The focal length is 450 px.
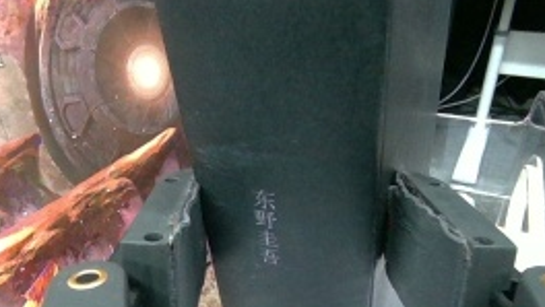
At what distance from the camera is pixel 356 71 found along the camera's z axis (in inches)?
2.81

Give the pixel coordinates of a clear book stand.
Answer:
(535, 178)

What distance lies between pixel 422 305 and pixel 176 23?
2.66 inches

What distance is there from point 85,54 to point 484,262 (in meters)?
0.147

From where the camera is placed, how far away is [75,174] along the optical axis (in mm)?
162

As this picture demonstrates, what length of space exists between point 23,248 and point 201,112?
0.105 metres

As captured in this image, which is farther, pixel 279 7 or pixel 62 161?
pixel 62 161

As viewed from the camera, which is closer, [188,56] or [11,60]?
[188,56]

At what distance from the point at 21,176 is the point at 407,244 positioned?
124 millimetres

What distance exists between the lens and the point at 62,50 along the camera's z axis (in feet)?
0.512

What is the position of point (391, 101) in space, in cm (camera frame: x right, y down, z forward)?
(2.0, -0.9, 7.8)

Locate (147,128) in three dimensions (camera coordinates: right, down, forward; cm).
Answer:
(-5.2, -1.0, 18.8)

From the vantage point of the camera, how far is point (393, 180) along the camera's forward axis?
0.095 meters

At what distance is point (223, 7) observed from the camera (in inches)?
2.78

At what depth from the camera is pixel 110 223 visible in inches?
6.91

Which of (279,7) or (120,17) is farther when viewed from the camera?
(120,17)

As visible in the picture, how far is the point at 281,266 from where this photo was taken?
9.0 centimetres

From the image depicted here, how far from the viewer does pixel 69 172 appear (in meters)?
0.160
